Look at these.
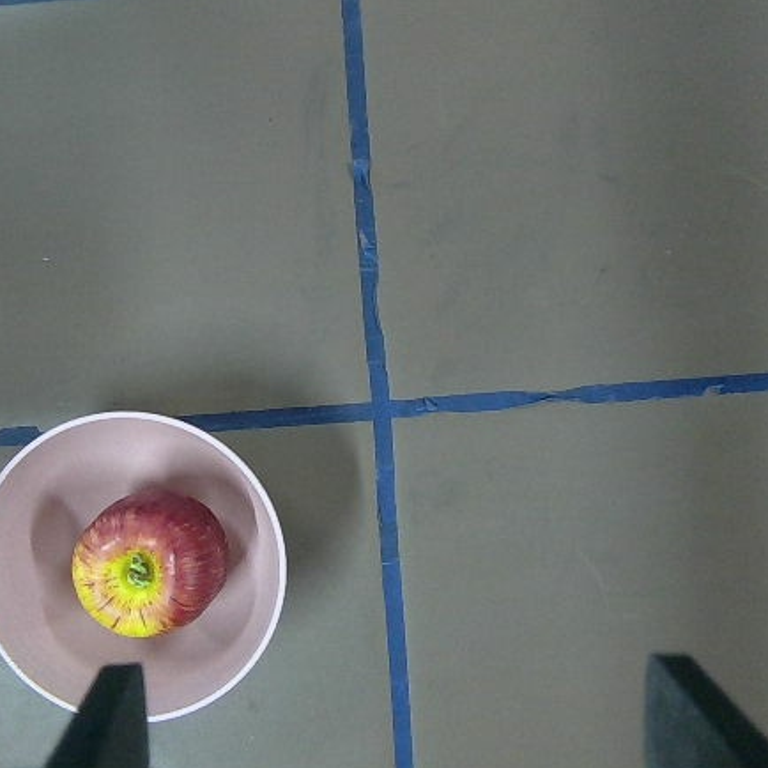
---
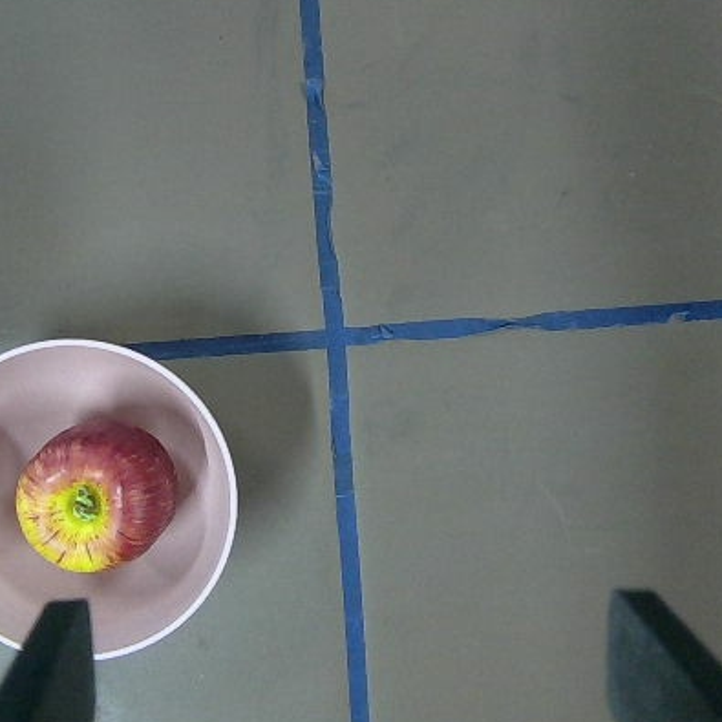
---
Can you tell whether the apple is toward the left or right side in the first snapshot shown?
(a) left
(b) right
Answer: a
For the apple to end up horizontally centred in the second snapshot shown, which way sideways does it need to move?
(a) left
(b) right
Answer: b
